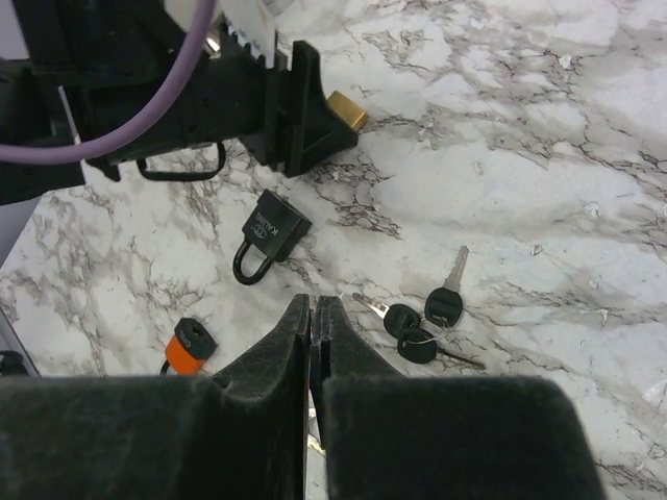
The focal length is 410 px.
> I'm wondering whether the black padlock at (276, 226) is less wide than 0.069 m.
Yes
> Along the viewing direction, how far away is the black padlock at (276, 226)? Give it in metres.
0.367
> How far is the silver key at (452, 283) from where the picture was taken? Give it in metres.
0.311
